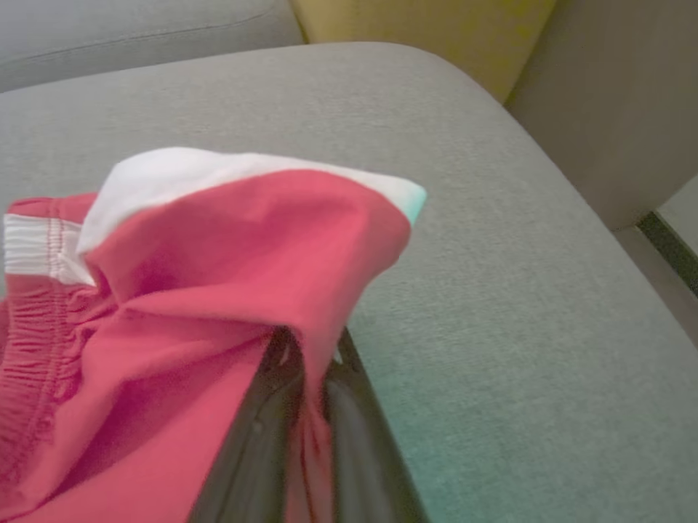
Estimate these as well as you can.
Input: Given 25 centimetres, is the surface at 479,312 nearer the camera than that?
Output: yep
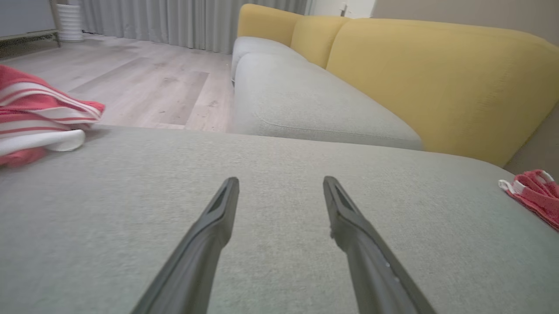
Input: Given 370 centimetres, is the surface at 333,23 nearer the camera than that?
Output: yep
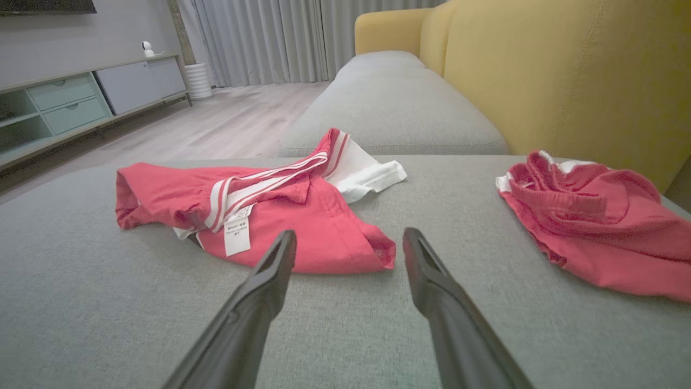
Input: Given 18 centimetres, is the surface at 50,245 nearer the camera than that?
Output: nope
